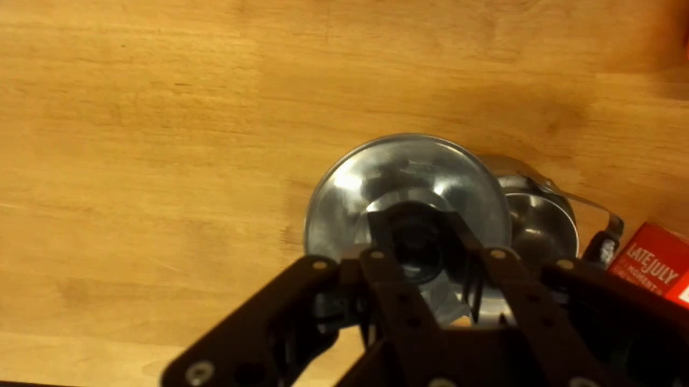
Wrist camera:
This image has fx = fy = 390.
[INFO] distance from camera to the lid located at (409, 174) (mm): 172
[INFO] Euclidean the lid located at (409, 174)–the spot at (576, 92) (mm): 209
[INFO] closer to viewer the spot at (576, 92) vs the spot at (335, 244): spot at (335, 244)
